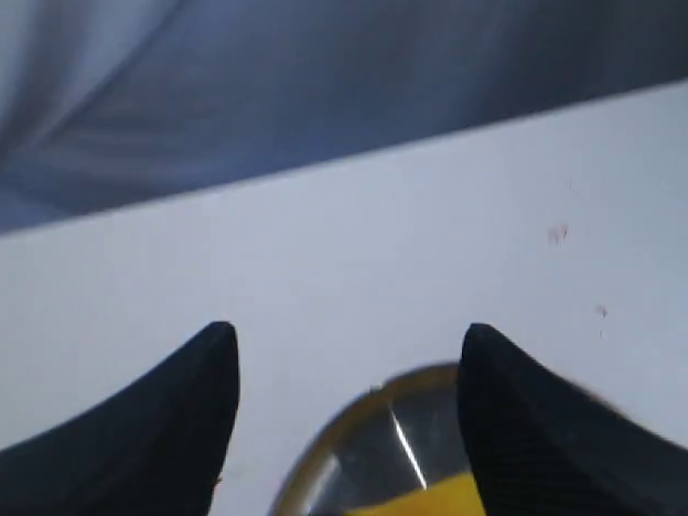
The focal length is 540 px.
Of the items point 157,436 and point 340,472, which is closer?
point 157,436

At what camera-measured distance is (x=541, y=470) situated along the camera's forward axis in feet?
0.23

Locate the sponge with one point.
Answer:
(431, 509)

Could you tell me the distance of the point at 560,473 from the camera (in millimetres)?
66

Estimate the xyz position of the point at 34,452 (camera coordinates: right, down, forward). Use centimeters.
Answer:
(-3.7, 2.3, 6.6)

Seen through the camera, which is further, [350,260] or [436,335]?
[350,260]

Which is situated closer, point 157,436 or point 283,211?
point 157,436

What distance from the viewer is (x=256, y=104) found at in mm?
627

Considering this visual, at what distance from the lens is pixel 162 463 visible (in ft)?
0.22

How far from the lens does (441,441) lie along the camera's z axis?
0.36 m

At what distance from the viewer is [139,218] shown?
0.60 meters

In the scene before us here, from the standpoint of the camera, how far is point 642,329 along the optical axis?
0.37 metres

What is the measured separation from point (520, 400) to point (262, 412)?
35.7 centimetres

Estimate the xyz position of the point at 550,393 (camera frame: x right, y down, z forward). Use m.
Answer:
(0.033, 0.021, 0.087)

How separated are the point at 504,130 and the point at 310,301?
242mm

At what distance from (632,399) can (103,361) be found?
16.62 inches

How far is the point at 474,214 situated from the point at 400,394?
0.555 feet

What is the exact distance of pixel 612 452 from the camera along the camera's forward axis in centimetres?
6.9
